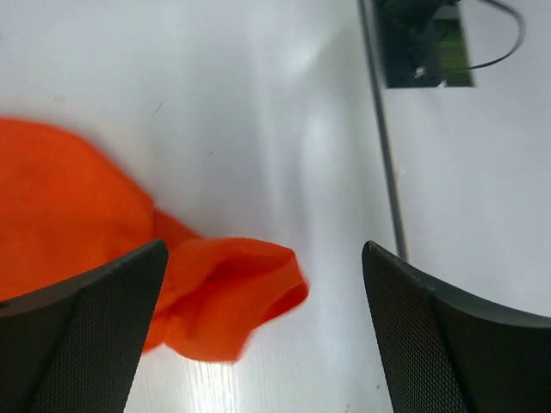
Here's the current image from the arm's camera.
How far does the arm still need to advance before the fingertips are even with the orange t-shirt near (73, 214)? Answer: 11.4 cm
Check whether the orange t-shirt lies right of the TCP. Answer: nope
